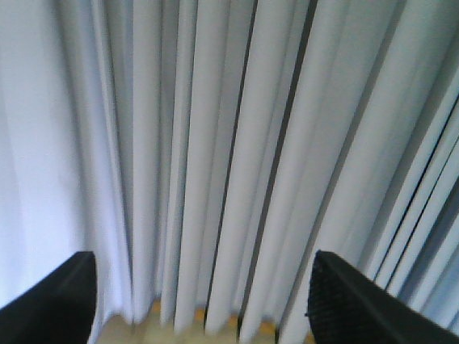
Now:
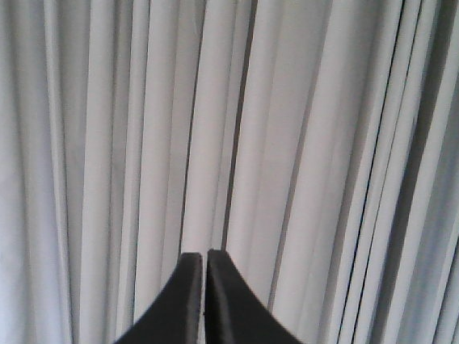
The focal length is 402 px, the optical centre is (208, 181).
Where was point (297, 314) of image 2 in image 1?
[343, 239]
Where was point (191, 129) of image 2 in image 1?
[248, 48]
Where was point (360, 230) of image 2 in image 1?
[427, 164]
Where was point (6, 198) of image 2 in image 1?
[58, 120]
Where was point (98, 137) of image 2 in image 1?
[147, 56]
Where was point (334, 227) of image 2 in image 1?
[397, 159]
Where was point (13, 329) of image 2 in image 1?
[75, 236]
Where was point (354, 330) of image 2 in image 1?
[400, 257]
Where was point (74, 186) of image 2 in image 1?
[124, 106]
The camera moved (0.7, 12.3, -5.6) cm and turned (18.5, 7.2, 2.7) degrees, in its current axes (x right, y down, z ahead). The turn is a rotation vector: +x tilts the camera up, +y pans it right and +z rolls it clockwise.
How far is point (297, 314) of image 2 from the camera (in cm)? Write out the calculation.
In image 1: (343, 239)
Lens distortion: small
Without the rotation = (343, 239) rotated by (-18.5, -7.2, -2.7) degrees = (305, 372)
Disparity in y = 372 − 314 = 58 px
Pixels from centre = 372 − 181 = 191 px
Depth = (focal length × move down − pixels from centre × move ahead) ÷ disparity = (402 × 12.3 − 191 × (-5.6)) ÷ 58 = (4944.6 − (-1069.6)) ÷ 58 = 6014.2 ÷ 58 = 103.7 cm
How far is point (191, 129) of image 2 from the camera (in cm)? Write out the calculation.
In image 1: (248, 48)
Lens distortion: small
Without the rotation = (248, 48) rotated by (-18.5, -7.2, -2.7) degrees = (193, 182)
Disparity in y = 182 − 129 = 53 px
Pixels from centre = 182 − 181 = 1 px
Depth = (focal length × move down − pixels from centre × move ahead) ÷ disparity = (402 × 12.3 − 1 × (-5.6)) ÷ 53 = (4944.6 − (-5.6)) ÷ 53 = 4950.2 ÷ 53 = 93.4 cm
